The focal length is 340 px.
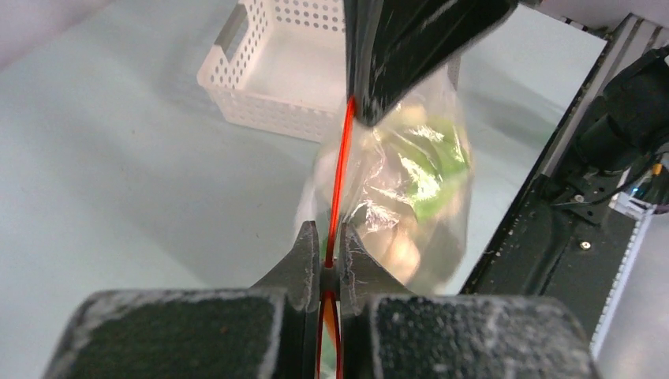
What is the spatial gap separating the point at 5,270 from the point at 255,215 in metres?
0.277

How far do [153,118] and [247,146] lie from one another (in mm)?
143

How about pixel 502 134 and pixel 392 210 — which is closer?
pixel 392 210

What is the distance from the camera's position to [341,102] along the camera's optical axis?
47.9cm

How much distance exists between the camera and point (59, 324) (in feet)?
1.145

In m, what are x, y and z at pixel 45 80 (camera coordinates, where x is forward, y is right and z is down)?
(0.492, -0.427, -0.161)

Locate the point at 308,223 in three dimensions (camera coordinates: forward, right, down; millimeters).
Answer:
(139, -11, 14)

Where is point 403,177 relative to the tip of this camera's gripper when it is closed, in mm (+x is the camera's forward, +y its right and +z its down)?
(34, 37, -26)

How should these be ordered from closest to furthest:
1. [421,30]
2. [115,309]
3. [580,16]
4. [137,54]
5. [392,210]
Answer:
[115,309], [421,30], [392,210], [137,54], [580,16]

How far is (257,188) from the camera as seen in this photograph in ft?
1.380

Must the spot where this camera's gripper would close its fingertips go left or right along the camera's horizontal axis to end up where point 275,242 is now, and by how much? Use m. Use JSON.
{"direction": "left", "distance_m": 0.069}

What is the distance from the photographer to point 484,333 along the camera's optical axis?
0.103ft

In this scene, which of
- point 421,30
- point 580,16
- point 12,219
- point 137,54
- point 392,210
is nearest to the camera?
point 421,30

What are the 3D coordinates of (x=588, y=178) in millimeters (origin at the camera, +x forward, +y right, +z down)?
(417, 313, -15)

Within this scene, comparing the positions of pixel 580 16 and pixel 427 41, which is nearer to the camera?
pixel 427 41

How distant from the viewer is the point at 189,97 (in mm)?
481

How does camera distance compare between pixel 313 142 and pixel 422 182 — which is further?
pixel 313 142

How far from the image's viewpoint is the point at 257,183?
0.424 meters

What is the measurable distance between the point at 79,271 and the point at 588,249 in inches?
22.65

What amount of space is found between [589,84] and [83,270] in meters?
0.717

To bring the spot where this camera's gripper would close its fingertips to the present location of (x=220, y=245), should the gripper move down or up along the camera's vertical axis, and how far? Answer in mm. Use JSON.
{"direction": "down", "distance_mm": 44}

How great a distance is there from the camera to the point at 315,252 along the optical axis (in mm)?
106

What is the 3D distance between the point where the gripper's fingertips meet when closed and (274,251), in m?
0.252

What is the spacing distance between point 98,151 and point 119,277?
17.7cm

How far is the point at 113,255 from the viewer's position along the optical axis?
0.381m

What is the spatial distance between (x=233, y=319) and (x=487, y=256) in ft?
1.340

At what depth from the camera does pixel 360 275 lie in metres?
0.088
